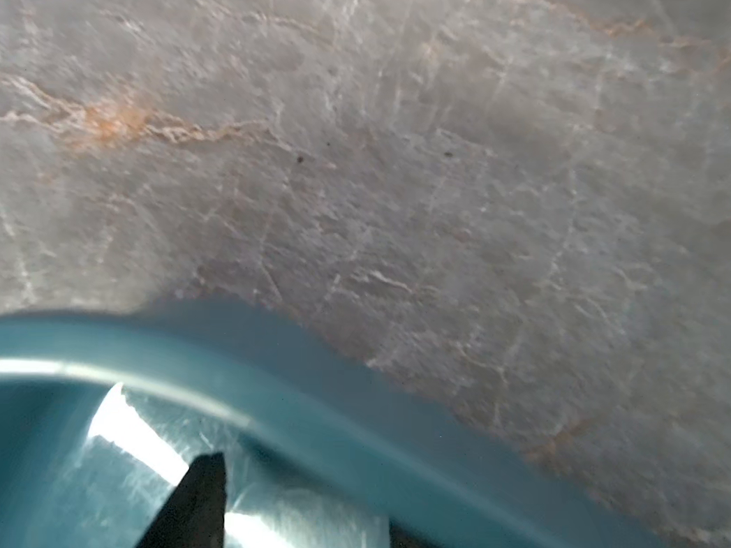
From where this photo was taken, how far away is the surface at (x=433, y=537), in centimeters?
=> approx. 8.2 centimeters
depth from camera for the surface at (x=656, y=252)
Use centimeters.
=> approx. 11.4 centimeters
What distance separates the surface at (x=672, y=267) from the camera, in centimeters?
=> approx. 11.5 centimeters
